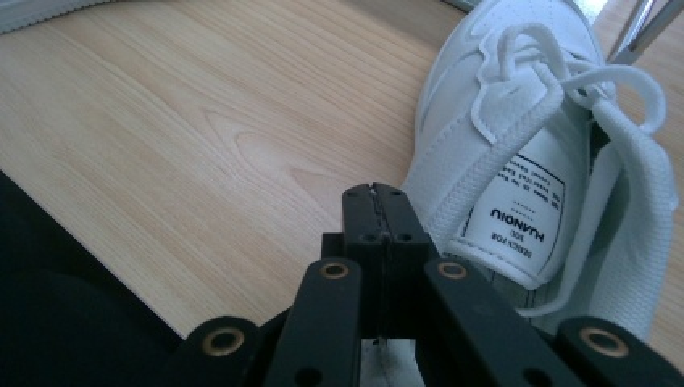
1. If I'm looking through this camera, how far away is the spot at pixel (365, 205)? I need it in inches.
3.9
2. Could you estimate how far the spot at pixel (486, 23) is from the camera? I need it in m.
0.186
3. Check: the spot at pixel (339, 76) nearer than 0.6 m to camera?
Yes
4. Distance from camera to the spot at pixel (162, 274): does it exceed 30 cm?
No
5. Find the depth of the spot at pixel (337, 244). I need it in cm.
9.2
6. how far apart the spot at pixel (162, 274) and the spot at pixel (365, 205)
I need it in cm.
13.0
